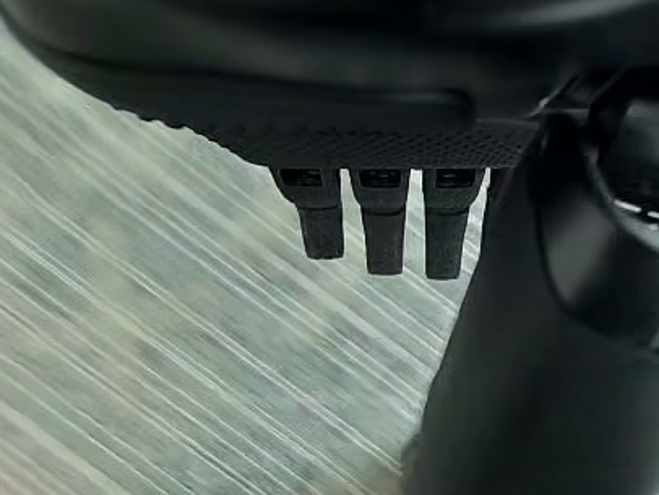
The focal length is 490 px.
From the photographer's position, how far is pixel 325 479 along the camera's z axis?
621mm

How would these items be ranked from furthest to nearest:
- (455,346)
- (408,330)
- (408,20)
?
1. (408,330)
2. (455,346)
3. (408,20)

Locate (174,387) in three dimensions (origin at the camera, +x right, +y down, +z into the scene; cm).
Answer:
(-18.4, 17.1, 64.9)

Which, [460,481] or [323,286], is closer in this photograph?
[460,481]

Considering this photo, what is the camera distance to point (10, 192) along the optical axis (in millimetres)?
687

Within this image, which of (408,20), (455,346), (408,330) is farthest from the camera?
(408,330)

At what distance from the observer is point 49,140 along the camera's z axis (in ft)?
2.26

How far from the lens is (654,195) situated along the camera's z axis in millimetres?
51

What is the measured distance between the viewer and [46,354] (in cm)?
66.7

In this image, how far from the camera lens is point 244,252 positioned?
65.8cm

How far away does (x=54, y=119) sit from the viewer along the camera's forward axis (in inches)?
27.25

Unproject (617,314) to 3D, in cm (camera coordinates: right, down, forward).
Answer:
(3.1, 0.7, 4.9)

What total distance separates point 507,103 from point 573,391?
35 millimetres

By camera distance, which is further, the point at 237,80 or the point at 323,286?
the point at 323,286

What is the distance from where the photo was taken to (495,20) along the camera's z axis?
1.81 inches

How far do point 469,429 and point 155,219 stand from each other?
2.125ft

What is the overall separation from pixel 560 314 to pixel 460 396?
0.075ft

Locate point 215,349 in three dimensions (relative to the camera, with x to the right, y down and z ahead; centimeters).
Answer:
(-13.8, 12.7, 64.9)

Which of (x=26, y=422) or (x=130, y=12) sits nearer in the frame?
(x=130, y=12)

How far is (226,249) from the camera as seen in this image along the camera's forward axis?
25.99 inches

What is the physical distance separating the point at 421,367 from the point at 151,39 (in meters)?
0.61

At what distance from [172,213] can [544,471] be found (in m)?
0.65

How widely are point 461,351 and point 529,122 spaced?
0.03 m
